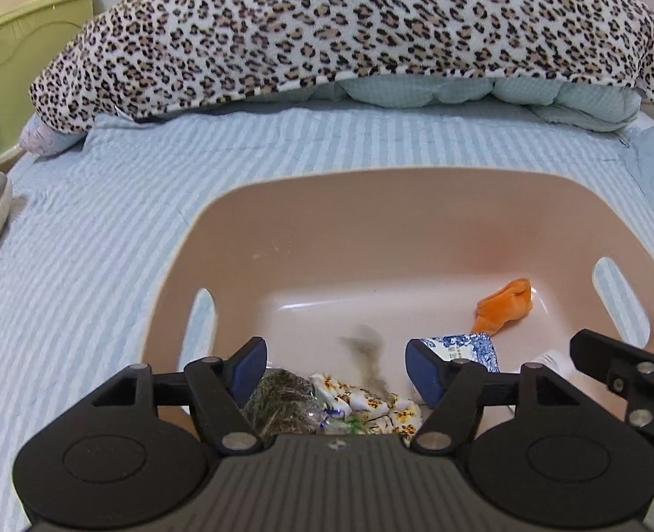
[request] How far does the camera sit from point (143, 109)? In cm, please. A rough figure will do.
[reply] 55
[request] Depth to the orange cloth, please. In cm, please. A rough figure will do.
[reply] 23
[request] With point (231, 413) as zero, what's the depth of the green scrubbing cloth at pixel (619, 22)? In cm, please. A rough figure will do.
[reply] Not in view.
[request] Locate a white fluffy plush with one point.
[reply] Not in the image.
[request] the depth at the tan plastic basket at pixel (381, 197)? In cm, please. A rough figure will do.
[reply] 22
